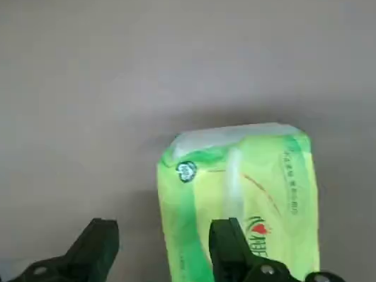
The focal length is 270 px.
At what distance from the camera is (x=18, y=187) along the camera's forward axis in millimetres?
259

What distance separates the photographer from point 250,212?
0.175 metres

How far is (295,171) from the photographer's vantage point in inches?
7.04

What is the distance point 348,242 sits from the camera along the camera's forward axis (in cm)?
22.9

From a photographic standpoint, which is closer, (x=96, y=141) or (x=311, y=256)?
(x=311, y=256)

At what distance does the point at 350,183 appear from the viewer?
22.4 centimetres

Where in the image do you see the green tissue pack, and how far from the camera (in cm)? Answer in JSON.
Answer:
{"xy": [251, 174], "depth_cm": 17.5}

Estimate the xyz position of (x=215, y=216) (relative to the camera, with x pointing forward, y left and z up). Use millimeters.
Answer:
(181, -18, -50)

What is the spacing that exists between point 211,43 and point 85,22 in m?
0.110

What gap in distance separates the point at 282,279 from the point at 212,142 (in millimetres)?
108

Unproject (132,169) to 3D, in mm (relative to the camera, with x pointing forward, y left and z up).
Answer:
(244, 50, -26)

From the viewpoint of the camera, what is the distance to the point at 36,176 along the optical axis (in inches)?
10.06

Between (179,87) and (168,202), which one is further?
(179,87)

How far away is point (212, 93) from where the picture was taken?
0.750 feet

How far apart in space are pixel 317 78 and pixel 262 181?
0.103 metres

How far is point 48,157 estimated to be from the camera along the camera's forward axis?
25.2cm

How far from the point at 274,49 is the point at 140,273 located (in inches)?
9.06

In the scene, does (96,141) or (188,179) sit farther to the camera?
(96,141)
